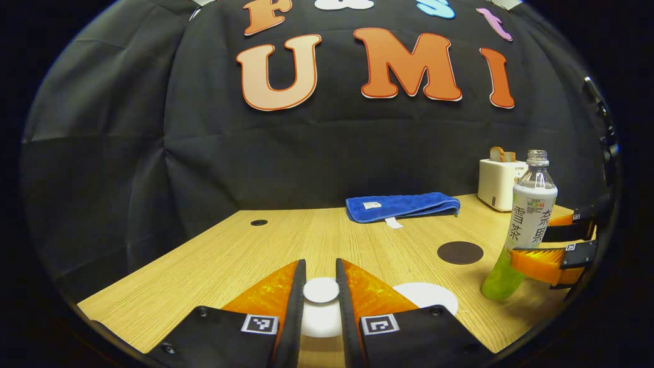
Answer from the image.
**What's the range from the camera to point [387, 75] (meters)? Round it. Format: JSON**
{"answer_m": 0.54}

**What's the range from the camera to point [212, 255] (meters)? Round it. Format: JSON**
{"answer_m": 0.35}

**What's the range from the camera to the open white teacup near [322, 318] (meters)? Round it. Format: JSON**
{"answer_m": 0.08}

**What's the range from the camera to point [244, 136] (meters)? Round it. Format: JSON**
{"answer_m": 0.62}

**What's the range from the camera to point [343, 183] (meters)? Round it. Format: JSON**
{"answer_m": 0.68}

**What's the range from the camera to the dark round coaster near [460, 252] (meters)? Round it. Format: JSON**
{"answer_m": 0.31}

